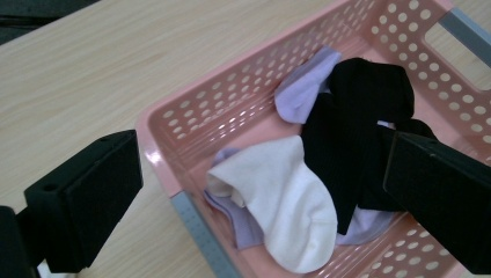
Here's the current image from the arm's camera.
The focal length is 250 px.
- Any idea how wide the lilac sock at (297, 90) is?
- Around 3.6 cm
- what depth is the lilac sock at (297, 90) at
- Around 26.1 cm
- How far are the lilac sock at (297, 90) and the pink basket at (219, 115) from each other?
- Around 8.4 cm
